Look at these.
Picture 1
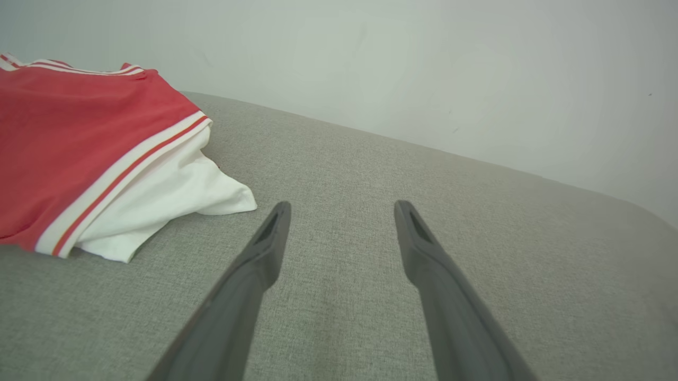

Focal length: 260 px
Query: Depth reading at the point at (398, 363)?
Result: 16.6 centimeters
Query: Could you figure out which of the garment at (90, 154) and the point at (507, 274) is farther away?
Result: the point at (507, 274)
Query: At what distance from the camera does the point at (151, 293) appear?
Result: 16.4 centimeters
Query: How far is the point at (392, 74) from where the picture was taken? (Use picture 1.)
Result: 54.1 centimeters
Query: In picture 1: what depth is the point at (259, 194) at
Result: 24.5 centimeters
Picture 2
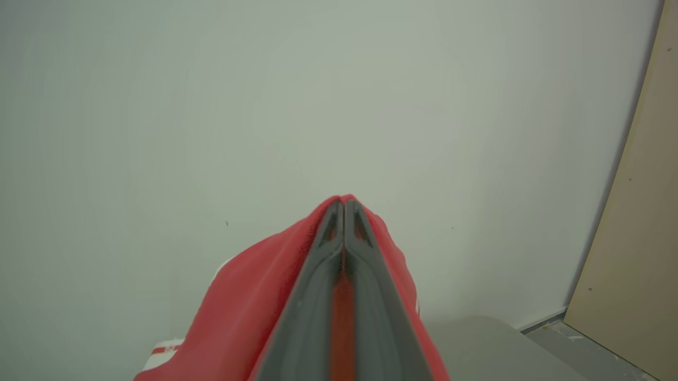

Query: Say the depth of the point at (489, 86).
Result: 62.6 centimeters
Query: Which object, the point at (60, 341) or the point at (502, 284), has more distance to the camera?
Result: the point at (502, 284)
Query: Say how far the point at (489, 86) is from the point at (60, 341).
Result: 102.7 centimeters
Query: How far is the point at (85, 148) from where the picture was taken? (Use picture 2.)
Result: 36.6 centimeters
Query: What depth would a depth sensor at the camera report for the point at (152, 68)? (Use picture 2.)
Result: 37.2 centimeters
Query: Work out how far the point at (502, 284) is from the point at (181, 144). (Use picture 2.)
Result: 100.8 centimeters
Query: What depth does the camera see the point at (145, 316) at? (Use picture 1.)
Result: 15.5 centimeters
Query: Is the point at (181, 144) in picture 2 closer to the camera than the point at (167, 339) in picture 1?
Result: no
